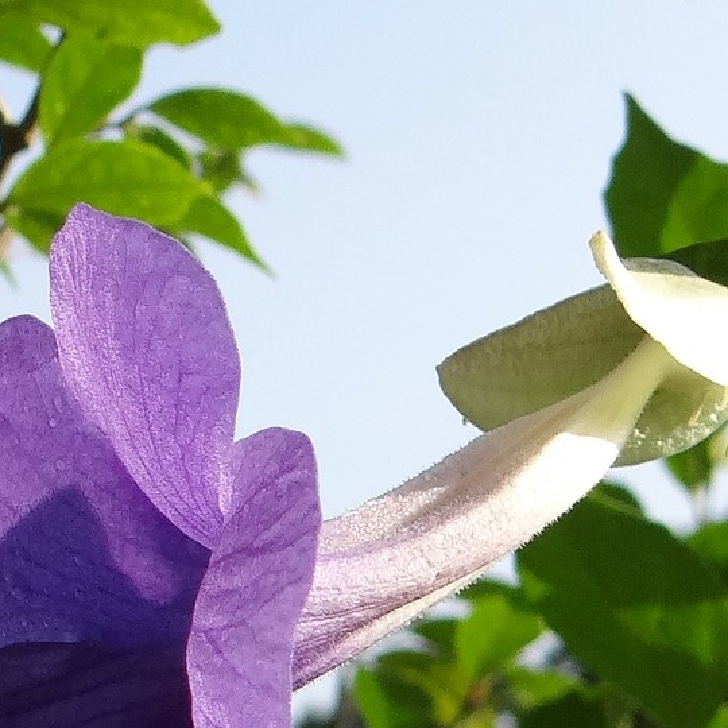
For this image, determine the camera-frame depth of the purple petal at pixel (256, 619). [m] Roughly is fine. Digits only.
0.12
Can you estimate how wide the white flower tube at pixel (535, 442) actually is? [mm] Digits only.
12
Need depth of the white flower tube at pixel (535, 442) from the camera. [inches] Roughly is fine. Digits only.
6
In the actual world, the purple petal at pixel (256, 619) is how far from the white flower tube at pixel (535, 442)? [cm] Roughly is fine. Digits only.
3
